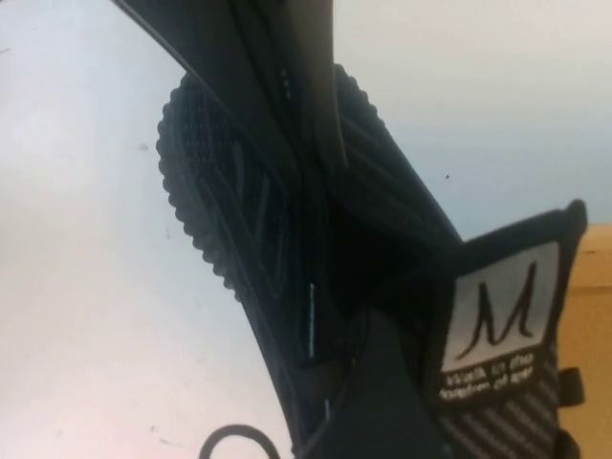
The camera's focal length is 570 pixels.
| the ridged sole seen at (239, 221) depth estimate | 0.187 meters. |
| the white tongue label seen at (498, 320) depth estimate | 0.127 meters. |
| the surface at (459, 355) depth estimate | 0.130 meters. |
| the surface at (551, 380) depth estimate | 0.147 meters. |
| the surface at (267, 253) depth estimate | 0.180 meters. |
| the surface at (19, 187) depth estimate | 0.443 meters. |
